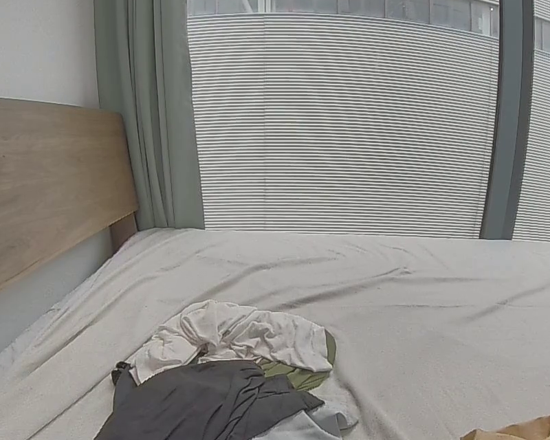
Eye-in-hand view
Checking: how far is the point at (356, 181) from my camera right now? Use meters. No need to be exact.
1.5 m
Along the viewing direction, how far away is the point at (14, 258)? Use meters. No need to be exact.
0.6 m
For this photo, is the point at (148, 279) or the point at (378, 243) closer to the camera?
The point at (148, 279)
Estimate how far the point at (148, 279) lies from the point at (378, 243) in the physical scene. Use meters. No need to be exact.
0.8 m
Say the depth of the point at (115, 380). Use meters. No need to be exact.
0.5 m
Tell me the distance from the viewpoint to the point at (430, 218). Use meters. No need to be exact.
1.6 m
